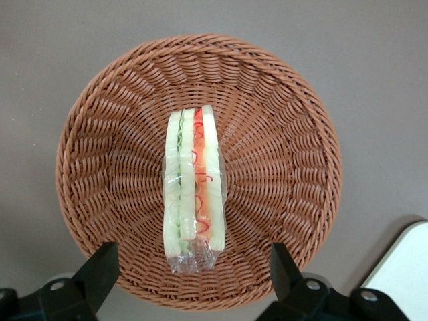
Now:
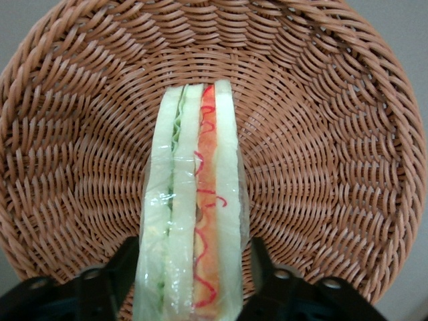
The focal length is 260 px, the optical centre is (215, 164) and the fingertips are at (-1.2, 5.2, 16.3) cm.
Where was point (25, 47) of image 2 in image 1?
[84, 95]
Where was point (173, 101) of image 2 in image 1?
[176, 121]
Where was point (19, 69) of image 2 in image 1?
[81, 108]
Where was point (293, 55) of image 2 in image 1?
[251, 85]
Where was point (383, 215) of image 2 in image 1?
[320, 186]
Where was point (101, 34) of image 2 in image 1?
[128, 82]
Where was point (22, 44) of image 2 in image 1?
[82, 93]
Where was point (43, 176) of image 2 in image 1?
[90, 177]
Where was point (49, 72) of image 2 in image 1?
[97, 108]
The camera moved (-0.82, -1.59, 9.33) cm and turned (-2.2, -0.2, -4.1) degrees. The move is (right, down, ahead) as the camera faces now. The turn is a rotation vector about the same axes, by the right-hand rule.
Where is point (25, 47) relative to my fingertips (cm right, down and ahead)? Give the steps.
Same point in image 1: (84, 95)
Lens distortion: small
Corrected for the turn = (84, 95) rotated by (2.2, 0.2, 4.1) degrees = (89, 75)
Shift in x = 89 - 25 = 64 px
Pixels from centre = 89 - 215 = -126 px
Depth = (focal length * move right - pixels from centre * move ahead) / shift = (260 * (-0.82) - (-126) * 9.33) / 64 = (-213.2 - (-1175.58)) / 64 = 962.38 / 64 = 15.0 cm
Right of the camera ≈ -11.1 cm
Down from the camera ≈ -6.8 cm
Offset = (right, down, depth) - fingertips = (-11.1, -6.8, 15.0) - (-1.2, 5.2, 16.3) = (-9.9, -12.0, -1.3) cm
Between the fingers? no
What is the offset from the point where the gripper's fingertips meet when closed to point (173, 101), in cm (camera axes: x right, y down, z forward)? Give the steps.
Same point in image 1: (176, 121)
Lens distortion: small
Corrected for the turn = (176, 121) rotated by (2.2, 0.2, 4.1) degrees = (180, 108)
Shift in x = 180 - 173 = 7 px, too small to triangulate
Depth ≈ 16.3 cm
Right of the camera = (x - centre x) * depth / focal length = (173 - 215) * 16.3 / 260 = -2.6 cm
Down from the camera = (y - centre y) * depth / focal length = (101 - 164) * 16.3 / 260 = -3.9 cm
Offset = (right, down, depth) - fingertips = (-2.6, -3.9, 16.3) - (-1.2, 5.2, 16.3) = (-1.4, -9.1, 0.0) cm
Between the fingers? no
